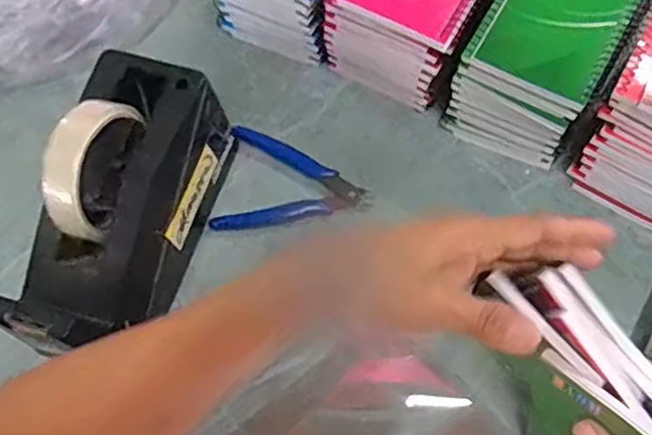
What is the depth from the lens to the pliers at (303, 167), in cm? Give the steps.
Opposite edges: (207, 225), (364, 191)
Actual size across the view ≈ 12.5 cm
Size in the image = √((364 − 207)² + (225 − 191)²) = 161 px
Focal length ≈ 640 px
Distance from the camera = focal length × actual size ÷ size in the image = 640 × 12.5 ÷ 161 = 49.7 cm
